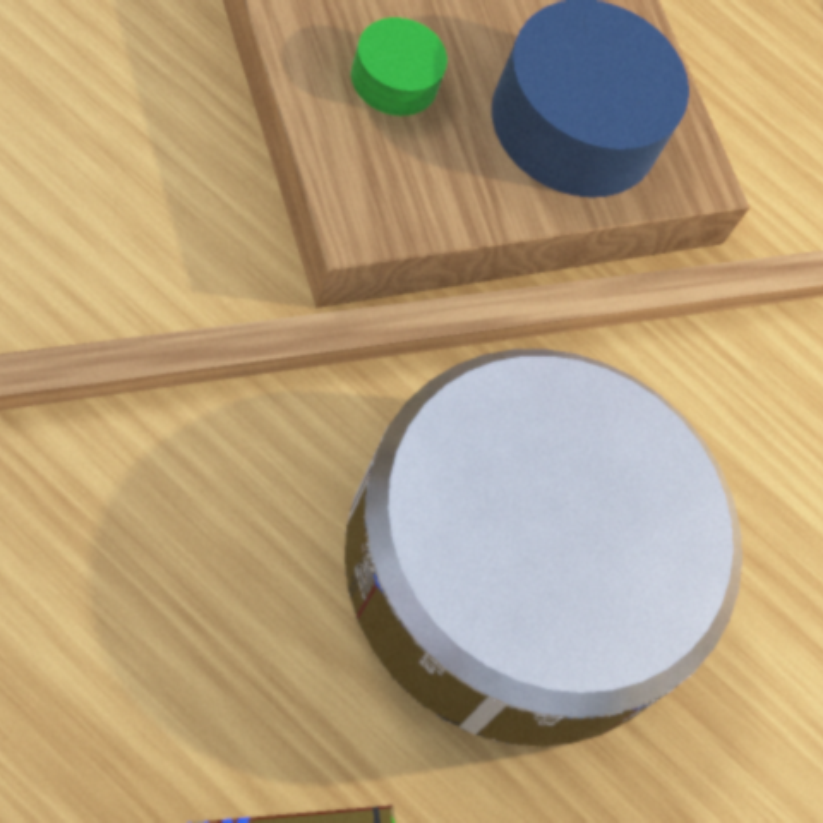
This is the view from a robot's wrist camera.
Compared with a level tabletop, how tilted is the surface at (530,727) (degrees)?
90°
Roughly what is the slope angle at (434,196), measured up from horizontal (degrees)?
0°
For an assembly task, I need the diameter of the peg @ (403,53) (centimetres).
2.3cm
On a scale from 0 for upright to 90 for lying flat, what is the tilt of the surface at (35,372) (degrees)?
90°
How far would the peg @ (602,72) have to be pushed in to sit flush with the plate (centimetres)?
2.1cm
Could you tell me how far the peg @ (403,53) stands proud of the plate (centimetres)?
1.0cm
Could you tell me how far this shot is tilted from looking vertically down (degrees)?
28°
